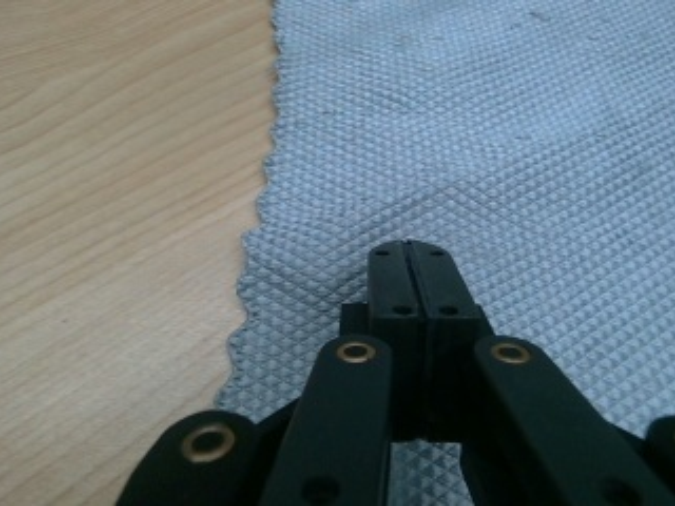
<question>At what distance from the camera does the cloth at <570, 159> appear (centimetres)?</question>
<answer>14</answer>
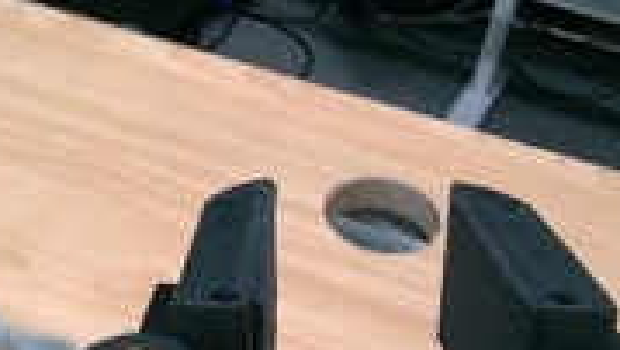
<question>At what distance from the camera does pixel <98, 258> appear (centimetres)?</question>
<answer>28</answer>
